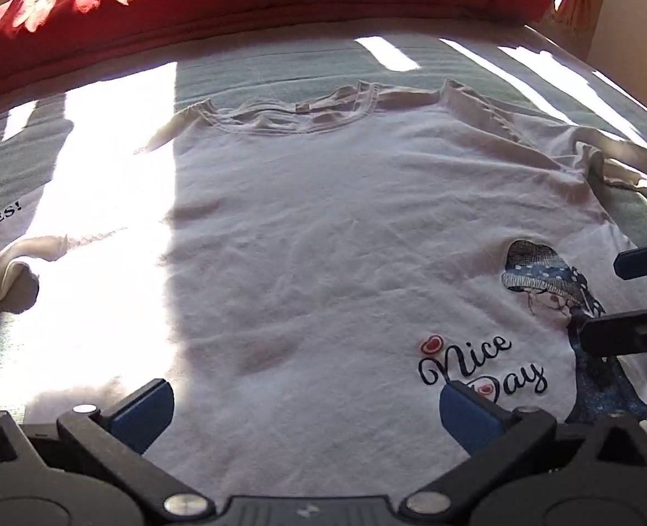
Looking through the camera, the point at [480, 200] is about 30.8 cm away.
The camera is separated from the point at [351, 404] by 19.7 cm.
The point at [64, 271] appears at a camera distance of 24.8 cm.
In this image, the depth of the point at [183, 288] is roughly 24.5 cm.
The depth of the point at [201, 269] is 25.5 cm.
